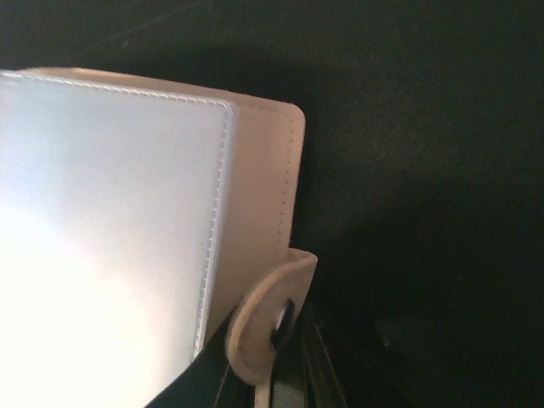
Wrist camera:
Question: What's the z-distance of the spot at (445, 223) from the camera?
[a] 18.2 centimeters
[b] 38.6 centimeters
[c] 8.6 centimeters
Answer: c

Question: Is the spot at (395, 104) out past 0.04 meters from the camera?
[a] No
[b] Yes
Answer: b

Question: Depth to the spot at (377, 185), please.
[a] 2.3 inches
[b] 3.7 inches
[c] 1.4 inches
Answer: b

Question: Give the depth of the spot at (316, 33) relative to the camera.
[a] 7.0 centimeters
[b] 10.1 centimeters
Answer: b

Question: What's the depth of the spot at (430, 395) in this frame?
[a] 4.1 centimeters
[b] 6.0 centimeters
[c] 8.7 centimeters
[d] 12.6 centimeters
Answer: c

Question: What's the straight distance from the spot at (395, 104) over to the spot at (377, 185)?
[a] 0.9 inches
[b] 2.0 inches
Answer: a

